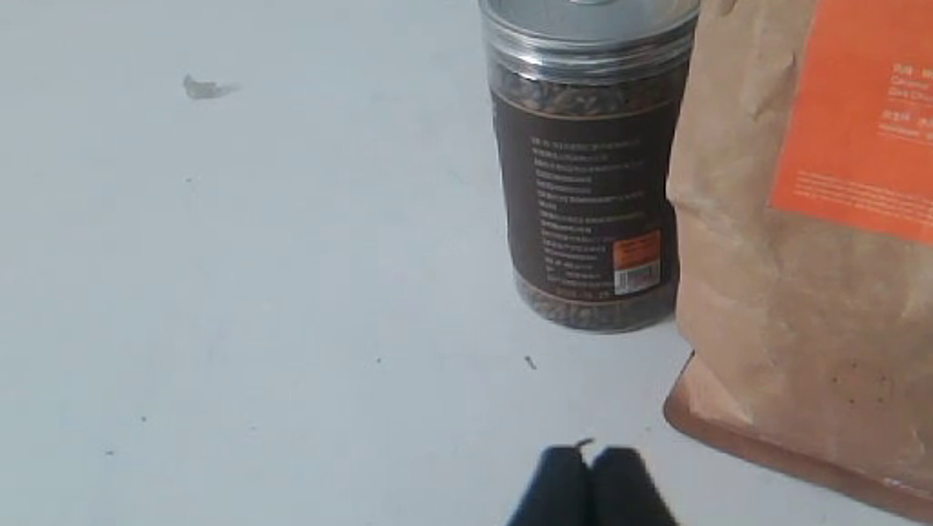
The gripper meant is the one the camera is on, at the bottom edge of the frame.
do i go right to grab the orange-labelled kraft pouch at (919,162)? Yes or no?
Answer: Yes
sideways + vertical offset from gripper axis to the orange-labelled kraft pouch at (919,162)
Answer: 7.9 cm right, 2.1 cm up
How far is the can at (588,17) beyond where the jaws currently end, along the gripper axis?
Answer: 18.2 cm
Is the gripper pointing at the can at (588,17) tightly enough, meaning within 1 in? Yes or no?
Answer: No
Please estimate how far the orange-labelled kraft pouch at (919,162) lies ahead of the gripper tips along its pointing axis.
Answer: 10.8 cm
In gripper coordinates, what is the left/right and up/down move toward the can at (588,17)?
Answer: 0.1 cm right, 4.9 cm up
